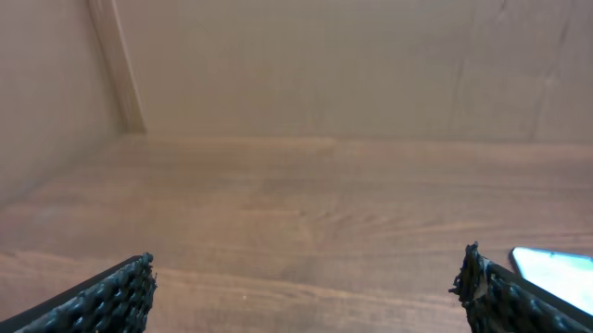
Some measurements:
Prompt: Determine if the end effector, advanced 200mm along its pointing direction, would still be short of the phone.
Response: no

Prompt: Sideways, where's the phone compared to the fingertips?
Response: right: 260mm

